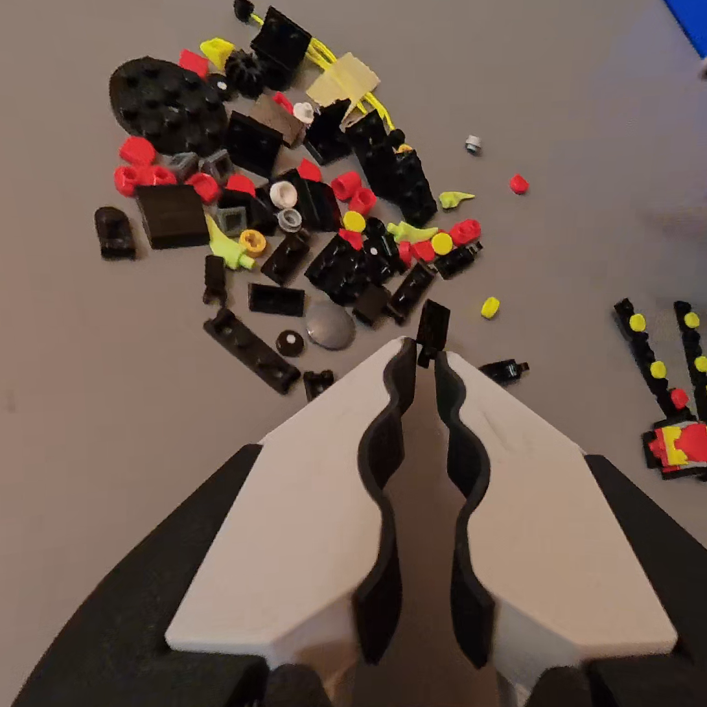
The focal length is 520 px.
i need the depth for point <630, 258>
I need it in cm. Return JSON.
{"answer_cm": 25.2}

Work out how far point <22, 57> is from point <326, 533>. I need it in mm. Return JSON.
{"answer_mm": 162}

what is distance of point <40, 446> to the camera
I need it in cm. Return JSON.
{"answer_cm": 13.3}

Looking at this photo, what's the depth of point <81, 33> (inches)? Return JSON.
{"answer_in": 7.0}

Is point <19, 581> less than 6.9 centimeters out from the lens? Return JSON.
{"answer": false}

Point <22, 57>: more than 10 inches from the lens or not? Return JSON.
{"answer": false}

